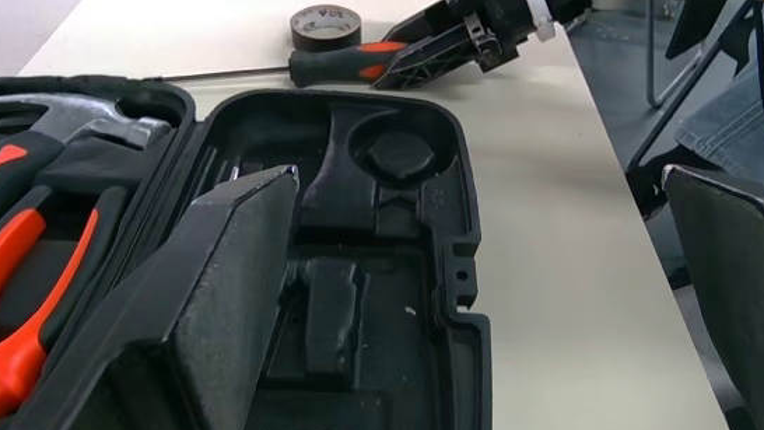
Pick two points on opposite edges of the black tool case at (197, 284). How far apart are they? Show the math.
Physical span ≈ 19.3 cm
Edge pixels: (7, 284), (476, 284)
Apparent span = 476 - 7 = 469 px
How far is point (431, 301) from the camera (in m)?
0.234
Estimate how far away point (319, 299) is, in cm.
22.7
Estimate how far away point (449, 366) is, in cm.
21.1
